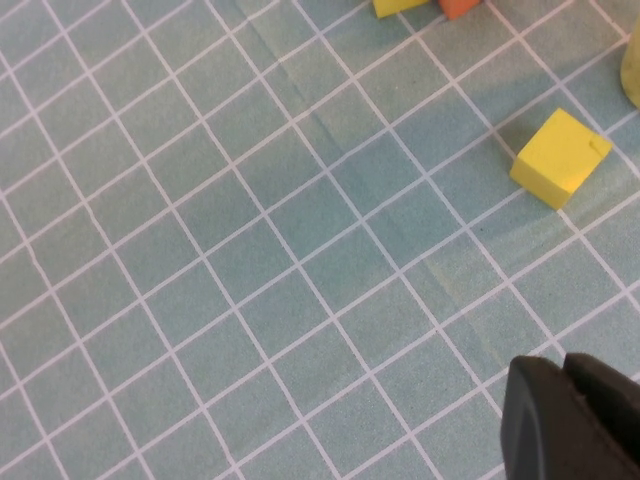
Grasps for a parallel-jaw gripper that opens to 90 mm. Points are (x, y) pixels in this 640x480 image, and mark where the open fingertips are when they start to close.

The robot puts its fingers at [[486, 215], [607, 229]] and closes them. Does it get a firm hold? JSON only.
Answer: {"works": false, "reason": "slips"}

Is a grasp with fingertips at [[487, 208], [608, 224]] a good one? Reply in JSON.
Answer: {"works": false, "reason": "slips"}

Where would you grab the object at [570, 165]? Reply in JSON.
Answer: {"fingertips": [[513, 138], [597, 198]]}

